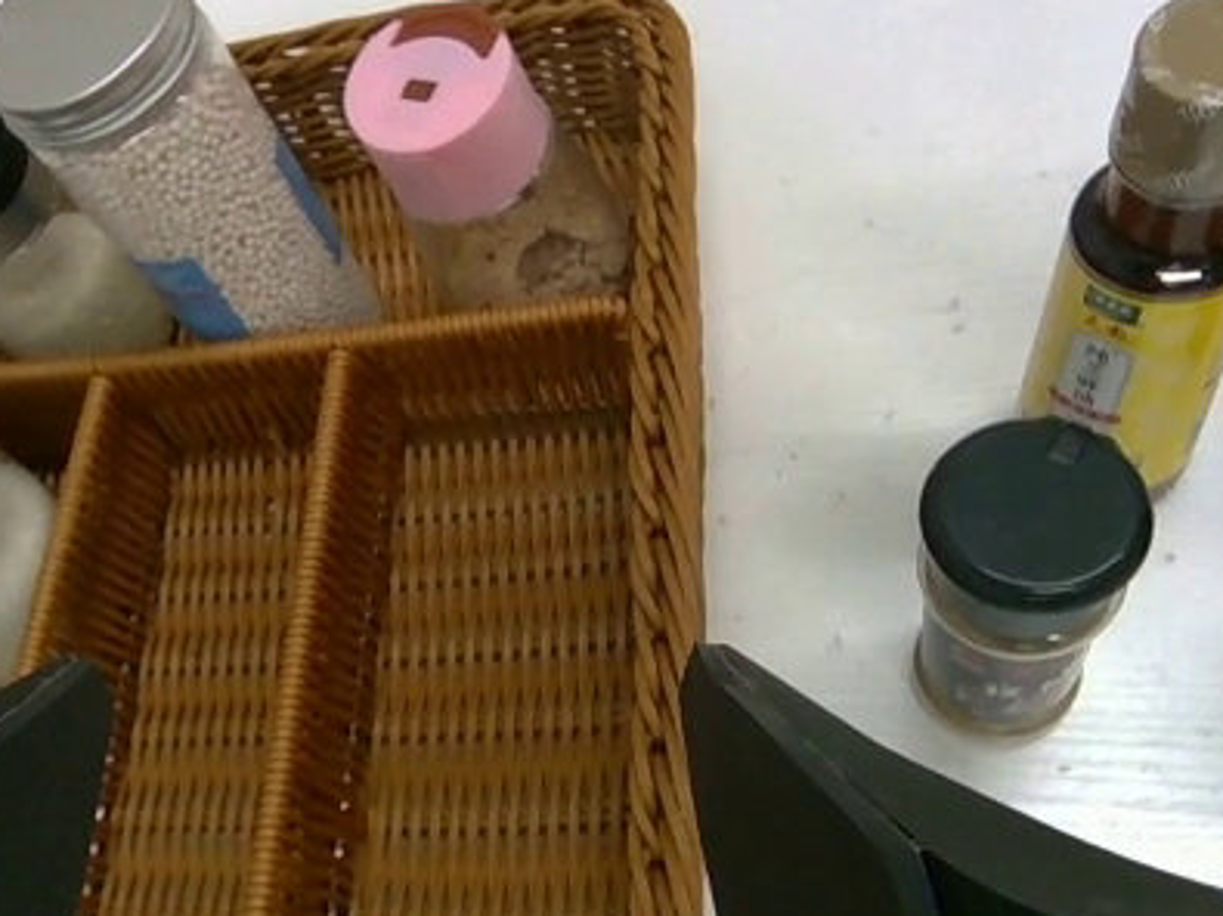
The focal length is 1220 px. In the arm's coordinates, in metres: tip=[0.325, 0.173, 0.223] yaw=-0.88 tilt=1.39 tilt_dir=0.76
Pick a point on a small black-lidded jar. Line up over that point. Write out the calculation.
Small black-lidded jar: at (1035, 505)
Going straight down, the gripper lands at: (625, 906)
Gap right in the image: about 0.092 m
Gap up in the image: about 0.058 m
Image right, in the arm's axes = (cos(yaw), sin(yaw)) = (cos(-0.88), sin(-0.88)) = (0.637, -0.771)
Image up, in the arm's axes = (-sin(yaw), cos(yaw)) = (0.771, 0.637)
Move = gap right * image right + gap up * image up = 0.092 * (0.637, -0.771) + 0.058 * (0.771, 0.637) = (0.103, -0.034) m
Goal = tip + move = (0.325, 0.173) + (0.103, -0.034) = (0.428, 0.139) m
Distance to move = sqrt(0.103^2 + (-0.034)^2) = 0.108 m
Lined up before the move (within 0.02 m)? 0.108 >= 0.02, so no
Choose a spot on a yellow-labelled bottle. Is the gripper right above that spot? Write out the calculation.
Yellow-labelled bottle: at (1165, 242)
Going straight down, the gripper lands at: (625, 906)
Gap right in the image: about 0.126 m
Gap up in the image: about 0.106 m
Image right, in the arm's axes = (cos(yaw), sin(yaw)) = (cos(-0.88), sin(-0.88)) = (0.637, -0.771)
Image up, in the arm's axes = (-sin(yaw), cos(yaw)) = (0.771, 0.637)
Move = gap right * image right + gap up * image up = 0.126 * (0.637, -0.771) + 0.106 * (0.771, 0.637) = (0.162, -0.030) m
Goal = tip + move = (0.325, 0.173) + (0.162, -0.030) = (0.487, 0.143) m
Distance to move = sqrt(0.162^2 + (-0.030)^2) = 0.165 m
Lined up (within 0.02 m)? 0.165 >= 0.02, so no
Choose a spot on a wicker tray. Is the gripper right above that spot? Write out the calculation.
Wicker tray: at (376, 574)
Going straight down, the gripper lands at: (625, 906)
Gap right in the image: about -0.074 m
Gap up in the image: about 0.111 m
Image right, in the arm's axes = (cos(yaw), sin(yaw)) = (cos(-0.88), sin(-0.88)) = (0.637, -0.771)
Image up, in the arm's axes = (-sin(yaw), cos(yaw)) = (0.771, 0.637)
Move = gap right * image right + gap up * image up = -0.074 * (0.637, -0.771) + 0.111 * (0.771, 0.637) = (0.038, 0.128) m
Goal = tip + move = (0.325, 0.173) + (0.038, 0.128) = (0.363, 0.301) m
Distance to move = sqrt(0.038^2 + 0.128^2) = 0.134 m
Lined up (within 0.02 m)? 0.134 >= 0.02, so no
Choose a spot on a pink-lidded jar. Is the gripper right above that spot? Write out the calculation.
Pink-lidded jar: at (512, 218)
Going straight down, the gripper lands at: (625, 906)
Gap right in the image: about -0.011 m
Gap up in the image: about 0.180 m
Image right, in the arm's axes = (cos(yaw), sin(yaw)) = (cos(-0.88), sin(-0.88)) = (0.637, -0.771)
Image up, in the arm's axes = (-sin(yaw), cos(yaw)) = (0.771, 0.637)
Move = gap right * image right + gap up * image up = -0.011 * (0.637, -0.771) + 0.180 * (0.771, 0.637) = (0.132, 0.123) m
Goal = tip + move = (0.325, 0.173) + (0.132, 0.123) = (0.457, 0.296) m
Distance to move = sqrt(0.132^2 + 0.123^2) = 0.180 m
Lined up (within 0.02 m)? 0.180 >= 0.02, so no
